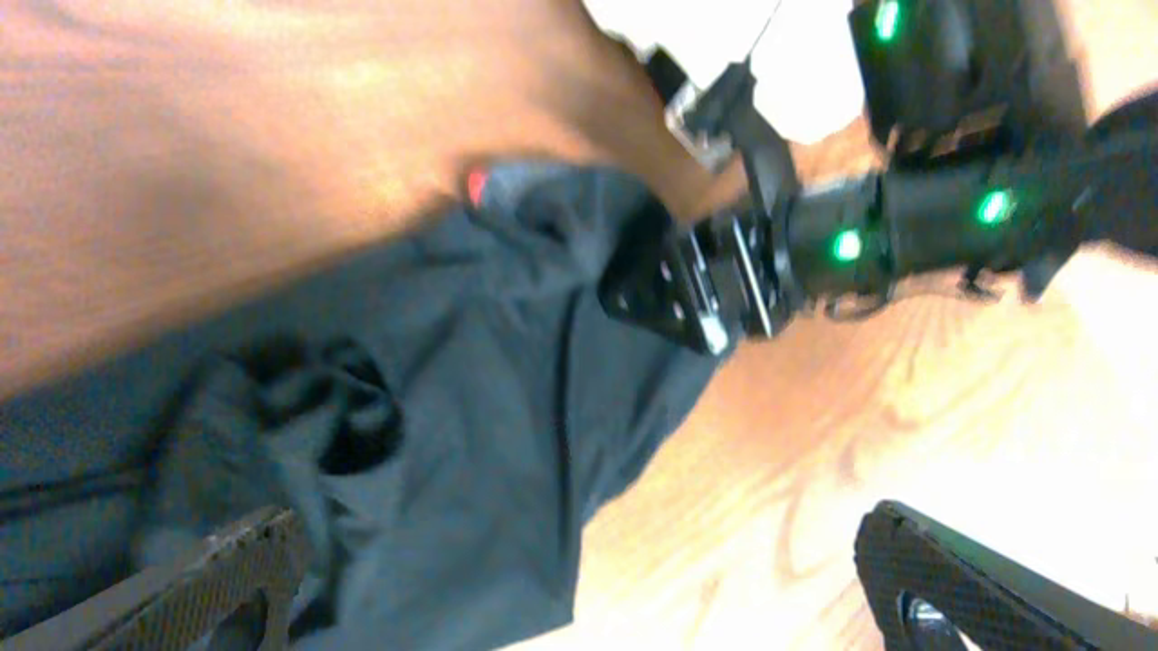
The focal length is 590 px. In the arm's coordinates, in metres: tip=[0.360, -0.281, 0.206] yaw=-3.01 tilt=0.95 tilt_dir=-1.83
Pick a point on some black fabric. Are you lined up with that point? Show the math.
Black fabric: at (424, 398)
Where the gripper would land if it went straight down: (367, 551)
Error right in the picture ~ 0.021 m
Error up in the picture ~ 0.076 m
Picture right, in the arm's axes = (cos(yaw), sin(yaw)) = (cos(-3.01), sin(-3.01)) = (-0.991, -0.131)
Picture up, in the arm's axes = (-sin(yaw), cos(yaw)) = (0.131, -0.991)
Move = error right * picture right + error up * picture up = 0.021 * (-0.991, -0.131) + 0.076 * (0.131, -0.991) = (-0.011, -0.078) m
Target = tip + move = (0.360, -0.281) + (-0.011, -0.078) = (0.349, -0.359) m
Distance to move = sqrt((-0.011)**2 + (-0.078)**2) = 0.079 m
Lined up (within 0.02 m)? 0.079 >= 0.02, so no
